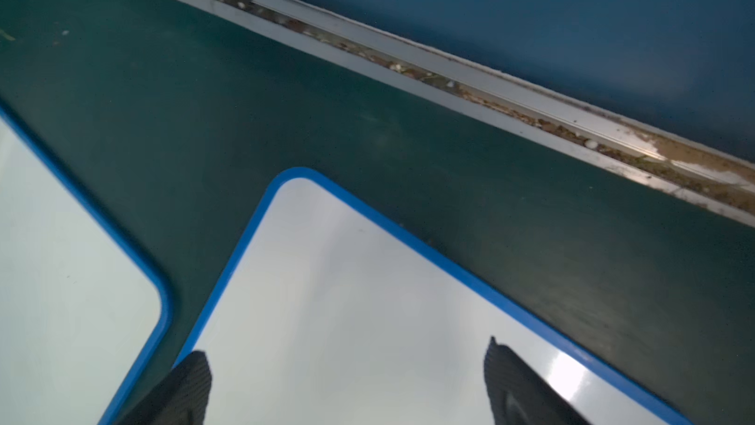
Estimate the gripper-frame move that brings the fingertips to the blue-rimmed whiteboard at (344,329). right 0.2 cm / down 4.6 cm / forward 5.6 cm
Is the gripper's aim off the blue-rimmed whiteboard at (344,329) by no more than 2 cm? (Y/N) N
